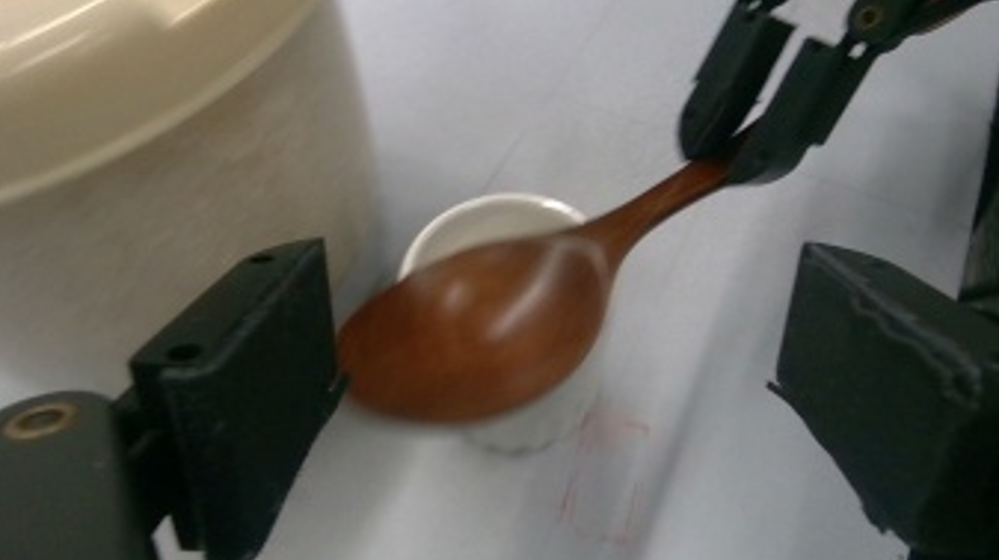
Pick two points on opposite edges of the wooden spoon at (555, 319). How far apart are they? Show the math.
Actual span ≈ 3.2 cm
Opposite edges: (523, 237), (574, 367)
Span in the image = √((574 - 523)² + (367 - 237)²) = 140 px
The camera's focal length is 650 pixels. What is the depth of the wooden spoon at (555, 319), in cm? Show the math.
Depth = focal length · actual span / span in the image = 650 · 3.2 / 140 = 14.9 cm
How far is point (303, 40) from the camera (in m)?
0.176
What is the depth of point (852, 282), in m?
0.090
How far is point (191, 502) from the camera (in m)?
0.079
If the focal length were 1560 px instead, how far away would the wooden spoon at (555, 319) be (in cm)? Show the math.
Depth = focal length · actual span / span in the image = 1560 · 3.2 / 140 = 35.7 cm
